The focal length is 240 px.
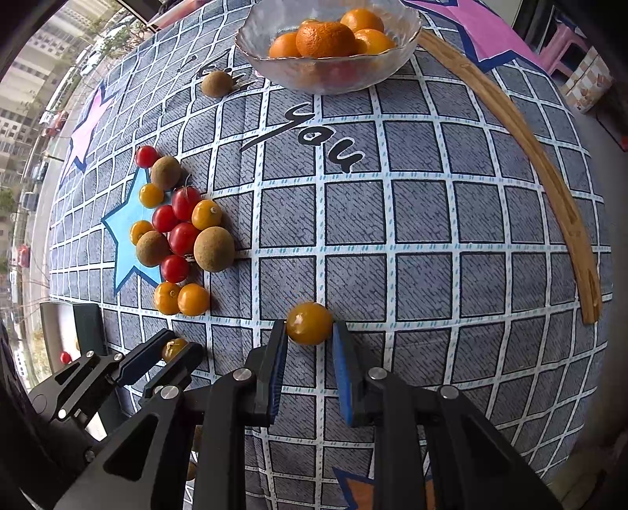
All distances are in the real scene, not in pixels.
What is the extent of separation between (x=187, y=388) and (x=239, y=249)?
12.2cm

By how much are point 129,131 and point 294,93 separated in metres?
0.207

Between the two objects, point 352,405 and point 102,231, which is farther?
point 102,231

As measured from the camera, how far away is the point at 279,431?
14.2cm

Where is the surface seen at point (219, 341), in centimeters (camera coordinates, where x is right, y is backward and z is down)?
(-6.2, -15.4, 5.1)

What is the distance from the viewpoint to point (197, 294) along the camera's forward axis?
144 millimetres

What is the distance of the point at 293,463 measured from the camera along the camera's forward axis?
5.49 inches

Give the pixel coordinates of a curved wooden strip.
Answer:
(550, 176)

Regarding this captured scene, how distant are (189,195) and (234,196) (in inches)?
1.24

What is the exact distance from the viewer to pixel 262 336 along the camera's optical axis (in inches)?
5.70

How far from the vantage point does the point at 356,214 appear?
0.135 metres

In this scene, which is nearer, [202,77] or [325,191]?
[325,191]

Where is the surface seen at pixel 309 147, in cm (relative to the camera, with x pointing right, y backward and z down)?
(0.1, -14.3, -7.8)

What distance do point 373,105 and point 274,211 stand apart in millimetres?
100

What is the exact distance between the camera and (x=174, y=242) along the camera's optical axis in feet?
0.470

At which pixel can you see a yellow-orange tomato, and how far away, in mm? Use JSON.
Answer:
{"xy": [309, 323], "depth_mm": 117}

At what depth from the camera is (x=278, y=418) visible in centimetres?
14.2

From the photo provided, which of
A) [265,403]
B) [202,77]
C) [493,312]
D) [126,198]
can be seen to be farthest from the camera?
[126,198]

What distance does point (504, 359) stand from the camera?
110mm
